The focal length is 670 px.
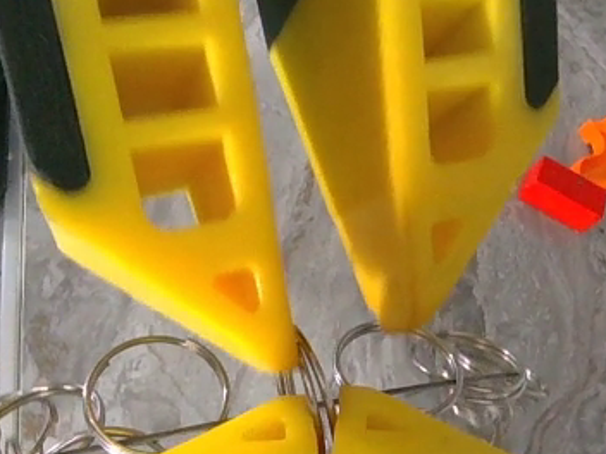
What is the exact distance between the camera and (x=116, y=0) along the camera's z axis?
0.262 ft

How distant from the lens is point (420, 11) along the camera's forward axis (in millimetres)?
84

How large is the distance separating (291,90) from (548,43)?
0.160 feet

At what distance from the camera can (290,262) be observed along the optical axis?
0.463 meters

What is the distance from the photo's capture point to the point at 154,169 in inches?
3.26

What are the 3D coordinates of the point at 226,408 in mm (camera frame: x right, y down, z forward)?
(-45, 106, 406)

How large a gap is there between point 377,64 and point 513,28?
20mm

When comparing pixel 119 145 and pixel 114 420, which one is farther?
pixel 114 420

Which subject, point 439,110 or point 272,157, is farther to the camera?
point 272,157

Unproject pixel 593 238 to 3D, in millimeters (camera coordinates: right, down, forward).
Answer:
(233, 9, 537)

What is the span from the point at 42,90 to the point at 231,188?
2.4 cm

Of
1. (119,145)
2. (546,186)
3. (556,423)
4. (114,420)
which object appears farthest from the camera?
(546,186)

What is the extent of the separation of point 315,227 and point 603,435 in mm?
243

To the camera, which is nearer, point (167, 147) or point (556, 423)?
point (167, 147)

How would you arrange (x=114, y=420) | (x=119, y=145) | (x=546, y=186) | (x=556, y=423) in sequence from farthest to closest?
(x=546, y=186) > (x=556, y=423) > (x=114, y=420) > (x=119, y=145)

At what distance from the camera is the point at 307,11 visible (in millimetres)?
109

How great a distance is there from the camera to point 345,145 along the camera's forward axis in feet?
0.337

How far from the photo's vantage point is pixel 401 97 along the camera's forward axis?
0.085 m

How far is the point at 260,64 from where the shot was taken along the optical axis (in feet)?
1.733

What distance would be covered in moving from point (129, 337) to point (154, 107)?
34.8 centimetres

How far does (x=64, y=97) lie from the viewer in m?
0.071

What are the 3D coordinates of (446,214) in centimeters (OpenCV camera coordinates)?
(1.9, -0.2, 9.0)
